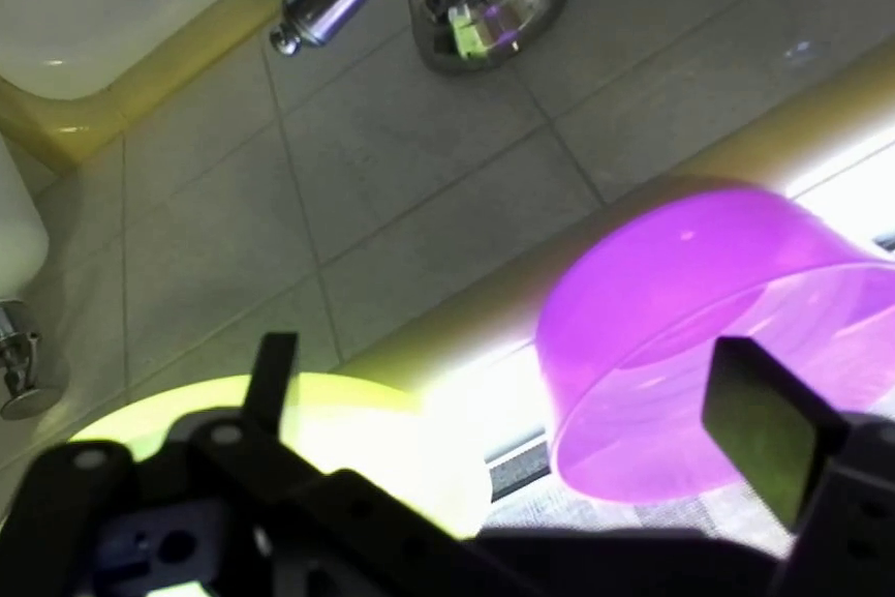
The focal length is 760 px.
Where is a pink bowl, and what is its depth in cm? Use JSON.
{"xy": [730, 264], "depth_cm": 19.9}
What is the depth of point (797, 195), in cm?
24.1
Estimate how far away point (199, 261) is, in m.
0.364
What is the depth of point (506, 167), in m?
0.286
